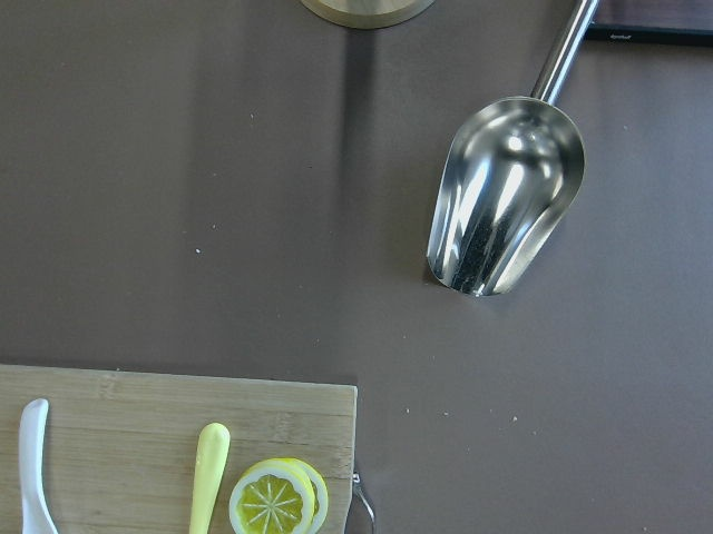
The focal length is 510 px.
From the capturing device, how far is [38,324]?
408 millimetres

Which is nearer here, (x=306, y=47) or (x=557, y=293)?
(x=557, y=293)

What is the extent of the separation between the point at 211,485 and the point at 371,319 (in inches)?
6.53

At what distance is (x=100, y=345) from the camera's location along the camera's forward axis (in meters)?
0.41

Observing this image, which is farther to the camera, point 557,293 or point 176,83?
point 176,83

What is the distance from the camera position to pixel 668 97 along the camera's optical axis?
0.41 metres

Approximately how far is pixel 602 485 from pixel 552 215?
20.4cm

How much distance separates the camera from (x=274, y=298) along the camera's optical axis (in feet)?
1.33

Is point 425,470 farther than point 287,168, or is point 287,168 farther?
point 287,168

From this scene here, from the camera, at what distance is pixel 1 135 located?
1.403 feet

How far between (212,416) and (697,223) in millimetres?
400

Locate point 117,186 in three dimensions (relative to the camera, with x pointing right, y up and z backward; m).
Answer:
(-0.196, 0.064, -0.419)

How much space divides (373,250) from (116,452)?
0.24m

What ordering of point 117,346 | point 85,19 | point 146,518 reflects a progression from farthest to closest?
point 85,19 → point 117,346 → point 146,518

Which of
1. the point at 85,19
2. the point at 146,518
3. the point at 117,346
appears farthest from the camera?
the point at 85,19

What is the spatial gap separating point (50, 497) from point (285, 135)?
0.33 meters

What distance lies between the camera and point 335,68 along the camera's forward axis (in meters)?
0.42

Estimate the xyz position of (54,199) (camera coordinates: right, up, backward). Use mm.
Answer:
(-248, 54, -420)

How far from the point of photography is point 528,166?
38.4 centimetres

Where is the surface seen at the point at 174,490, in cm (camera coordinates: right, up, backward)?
(-13.3, -16.4, -37.4)

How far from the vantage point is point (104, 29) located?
0.43 metres

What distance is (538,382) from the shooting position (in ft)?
1.28

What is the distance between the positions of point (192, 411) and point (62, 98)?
0.28 m
